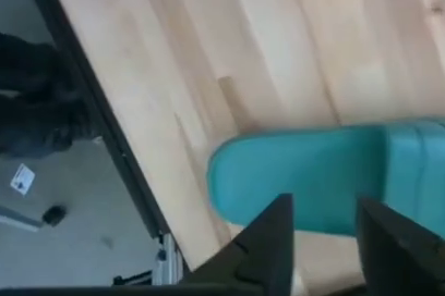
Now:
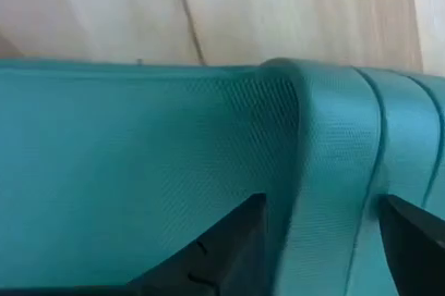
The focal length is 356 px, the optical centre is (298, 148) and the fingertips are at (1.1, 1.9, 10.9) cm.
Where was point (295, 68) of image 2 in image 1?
[382, 127]
